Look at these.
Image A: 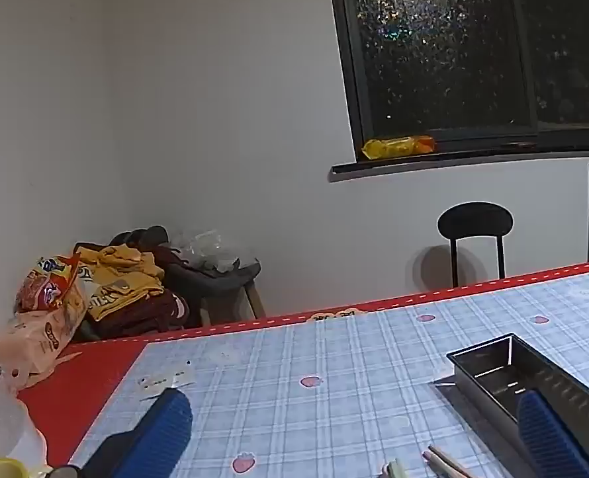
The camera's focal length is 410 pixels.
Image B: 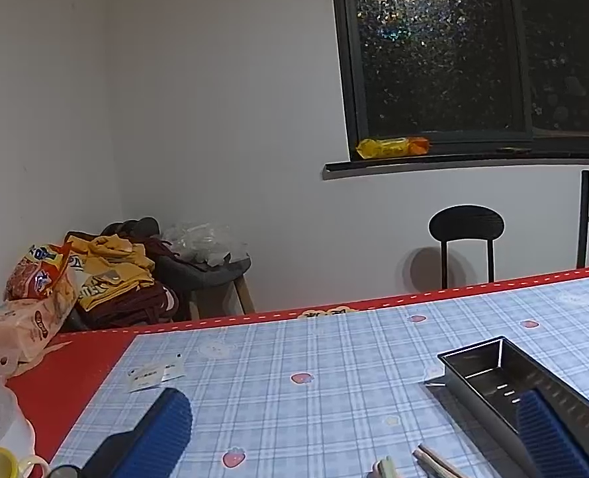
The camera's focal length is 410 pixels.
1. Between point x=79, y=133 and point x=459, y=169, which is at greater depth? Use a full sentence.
Depth comparison of point x=79, y=133 and point x=459, y=169: the farther is point x=459, y=169.
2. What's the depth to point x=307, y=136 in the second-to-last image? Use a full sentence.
In camera coordinates, point x=307, y=136 in the second-to-last image has a depth of 1.38 m.
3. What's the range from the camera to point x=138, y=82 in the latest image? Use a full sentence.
In camera coordinates, point x=138, y=82 in the latest image has a depth of 1.34 m.
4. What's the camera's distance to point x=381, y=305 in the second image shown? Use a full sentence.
Point x=381, y=305 in the second image shown is at a depth of 0.70 m.
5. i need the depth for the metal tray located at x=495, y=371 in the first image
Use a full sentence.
Seen from the camera, the metal tray located at x=495, y=371 in the first image lies at a depth of 0.44 m.
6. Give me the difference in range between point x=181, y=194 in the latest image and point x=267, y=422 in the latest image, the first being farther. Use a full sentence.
Measured from the camera, point x=181, y=194 in the latest image sits behind point x=267, y=422 in the latest image by 0.98 m.
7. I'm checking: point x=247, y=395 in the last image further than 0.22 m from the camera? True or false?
True.
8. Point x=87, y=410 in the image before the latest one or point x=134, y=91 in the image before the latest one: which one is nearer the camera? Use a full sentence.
Between point x=87, y=410 in the image before the latest one and point x=134, y=91 in the image before the latest one, the one closer to the camera is point x=87, y=410 in the image before the latest one.
